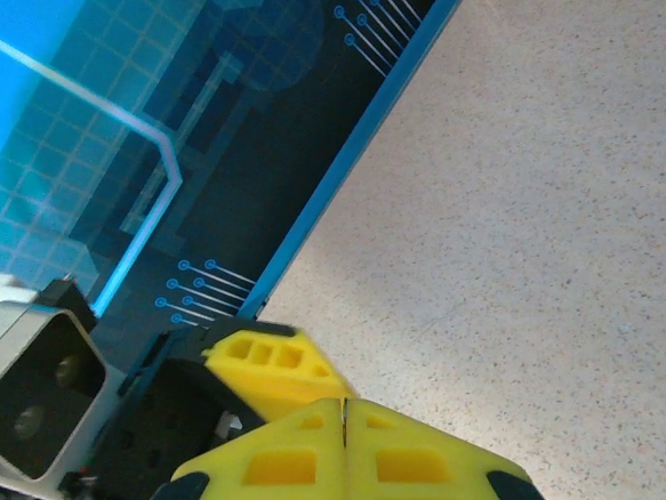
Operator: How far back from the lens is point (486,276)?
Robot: 479 mm
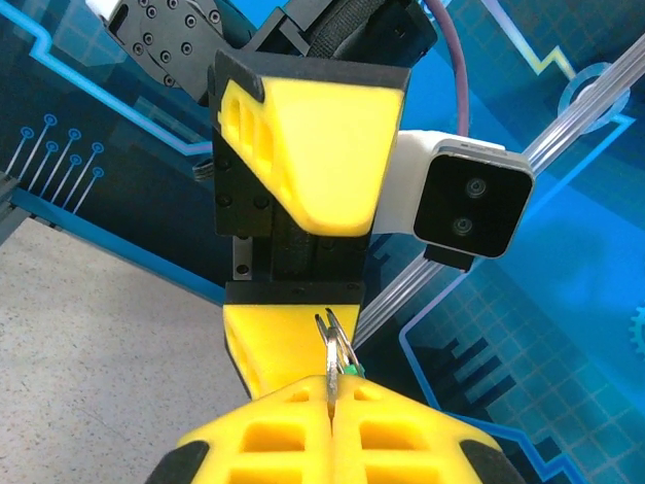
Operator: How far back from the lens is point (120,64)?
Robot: 607 mm
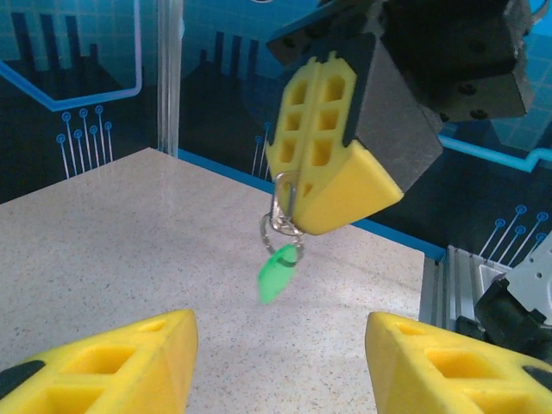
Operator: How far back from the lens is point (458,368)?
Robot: 71 mm
